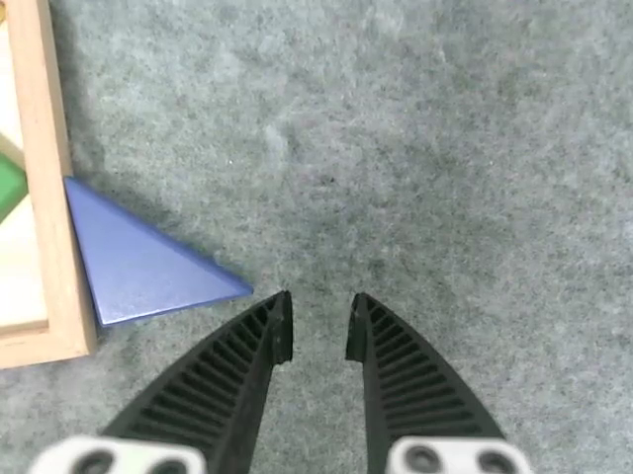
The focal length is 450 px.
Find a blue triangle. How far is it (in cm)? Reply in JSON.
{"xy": [141, 272], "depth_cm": 14.0}
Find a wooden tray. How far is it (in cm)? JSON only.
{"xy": [46, 318], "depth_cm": 14.3}
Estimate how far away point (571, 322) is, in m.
0.16
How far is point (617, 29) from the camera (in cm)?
16.2
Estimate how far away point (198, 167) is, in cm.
15.1
